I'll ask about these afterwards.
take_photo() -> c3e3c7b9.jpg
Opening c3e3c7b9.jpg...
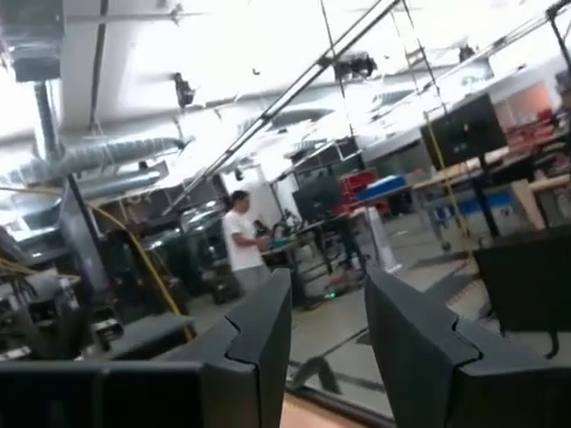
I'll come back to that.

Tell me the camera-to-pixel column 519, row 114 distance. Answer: Looks like 498 centimeters.
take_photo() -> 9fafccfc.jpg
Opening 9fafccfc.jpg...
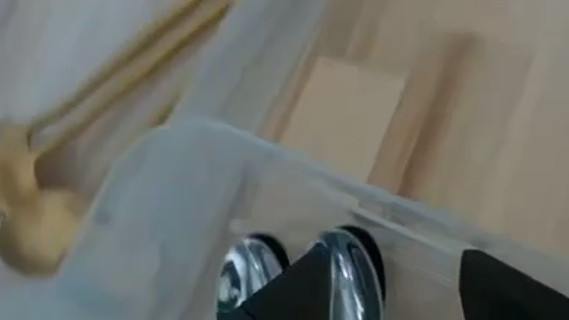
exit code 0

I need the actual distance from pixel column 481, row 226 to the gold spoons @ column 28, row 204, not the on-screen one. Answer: I'd say 18 centimeters.
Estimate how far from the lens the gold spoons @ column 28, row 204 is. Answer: Estimated at 22 centimeters.
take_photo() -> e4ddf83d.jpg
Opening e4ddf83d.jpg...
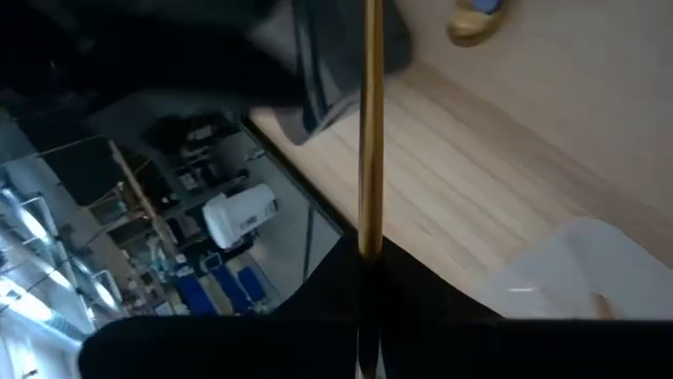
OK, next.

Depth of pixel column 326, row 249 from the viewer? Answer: Somewhere near 274 centimeters.
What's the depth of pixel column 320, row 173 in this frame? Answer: It's roughly 50 centimeters from the lens.
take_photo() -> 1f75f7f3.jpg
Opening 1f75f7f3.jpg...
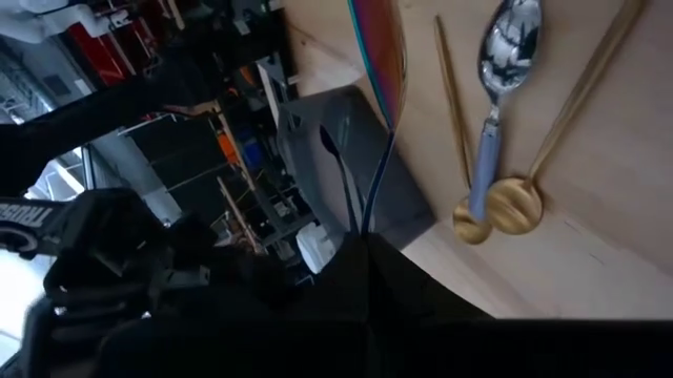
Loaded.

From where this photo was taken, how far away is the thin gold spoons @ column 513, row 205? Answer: It's roughly 23 centimeters from the lens.
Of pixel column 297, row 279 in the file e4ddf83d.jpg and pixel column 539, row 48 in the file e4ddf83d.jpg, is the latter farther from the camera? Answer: nope
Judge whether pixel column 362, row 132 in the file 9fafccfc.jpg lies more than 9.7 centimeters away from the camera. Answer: yep
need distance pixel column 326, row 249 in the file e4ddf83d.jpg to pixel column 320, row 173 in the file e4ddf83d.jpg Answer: I get 229 centimeters.
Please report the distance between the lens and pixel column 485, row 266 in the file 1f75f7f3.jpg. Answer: Somewhere near 31 centimeters.
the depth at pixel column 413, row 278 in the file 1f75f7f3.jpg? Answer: Around 7 centimeters.
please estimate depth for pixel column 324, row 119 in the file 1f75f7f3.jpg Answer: Looks like 34 centimeters.
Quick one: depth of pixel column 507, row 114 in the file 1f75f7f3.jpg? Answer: I'd say 21 centimeters.
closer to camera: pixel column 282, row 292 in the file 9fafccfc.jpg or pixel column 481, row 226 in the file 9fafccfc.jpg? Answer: Pixel column 282, row 292 in the file 9fafccfc.jpg is in front.
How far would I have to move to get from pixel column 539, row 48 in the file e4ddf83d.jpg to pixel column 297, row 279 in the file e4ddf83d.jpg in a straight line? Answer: roughly 373 centimeters
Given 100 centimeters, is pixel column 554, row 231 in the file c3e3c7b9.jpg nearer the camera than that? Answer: nope
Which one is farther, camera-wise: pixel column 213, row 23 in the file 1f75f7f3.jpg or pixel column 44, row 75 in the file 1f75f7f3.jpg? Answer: Pixel column 44, row 75 in the file 1f75f7f3.jpg is the farther one.
